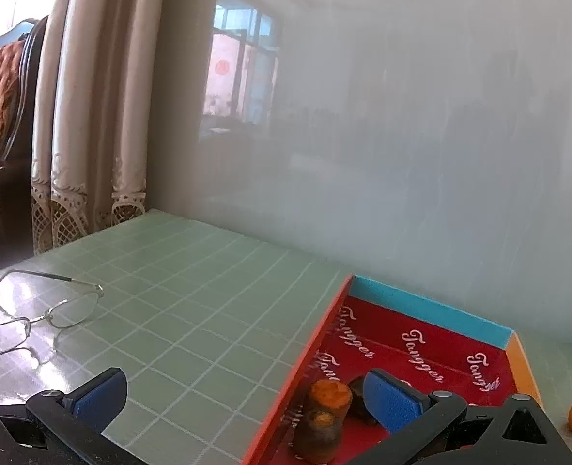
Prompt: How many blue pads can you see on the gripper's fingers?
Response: There are two blue pads.

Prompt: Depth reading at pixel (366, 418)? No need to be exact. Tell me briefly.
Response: That's 0.22 m.

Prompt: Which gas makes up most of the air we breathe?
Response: Nitrogen

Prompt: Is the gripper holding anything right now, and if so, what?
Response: Nothing, it seems

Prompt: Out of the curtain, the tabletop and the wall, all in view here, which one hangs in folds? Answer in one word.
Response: Curtain

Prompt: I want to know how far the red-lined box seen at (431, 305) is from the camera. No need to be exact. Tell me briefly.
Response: It's 0.30 m away.

